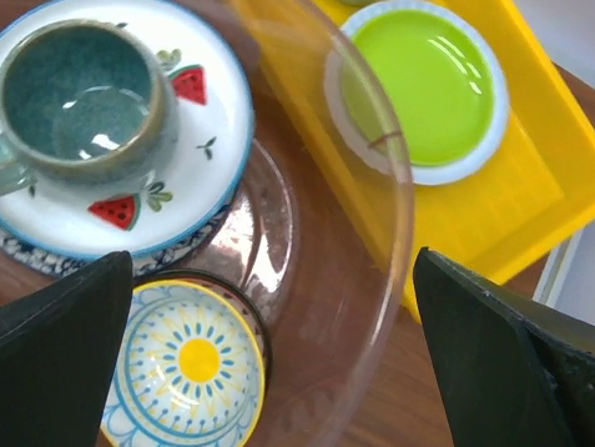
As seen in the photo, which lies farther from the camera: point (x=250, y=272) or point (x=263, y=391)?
The more distant is point (x=250, y=272).
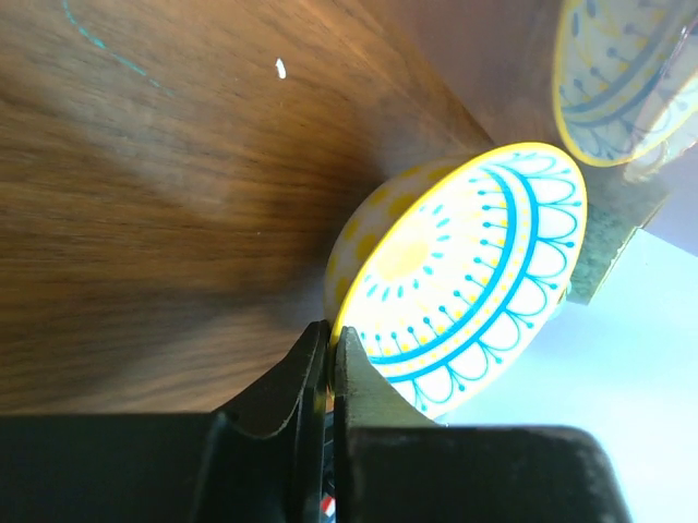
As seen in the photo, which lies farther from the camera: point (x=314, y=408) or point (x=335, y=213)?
The more distant is point (x=335, y=213).
